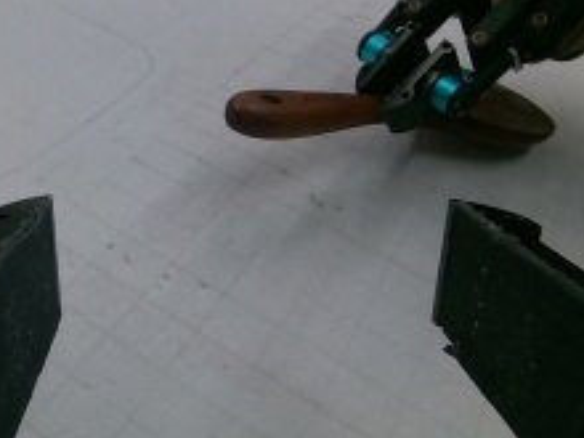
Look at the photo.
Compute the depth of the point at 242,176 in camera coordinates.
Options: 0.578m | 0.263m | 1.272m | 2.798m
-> 0.263m
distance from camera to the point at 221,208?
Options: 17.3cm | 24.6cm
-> 24.6cm
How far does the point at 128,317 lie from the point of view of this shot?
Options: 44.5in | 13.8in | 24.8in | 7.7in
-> 7.7in
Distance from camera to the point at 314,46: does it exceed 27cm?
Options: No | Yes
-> Yes
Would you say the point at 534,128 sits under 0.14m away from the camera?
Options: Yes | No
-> No
